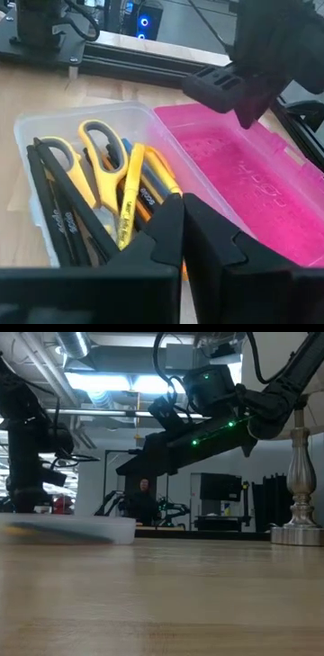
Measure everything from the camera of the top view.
**Question:** What distance lies between the scissors @ <105, 162> and the tips of the gripper?
Options: 16.2 cm | 10.0 cm
**Answer:** 16.2 cm

**Question:** how far do the fingers have to go forward to get to the supply box @ <138, 171>
Options: 21.5 cm | 13.9 cm
**Answer:** 13.9 cm

**Question:** Tell me the sideways distance I'd have to cover to line up with the supply box @ <138, 171>.
Options: left 2.6 cm | right 2.6 cm
**Answer:** left 2.6 cm

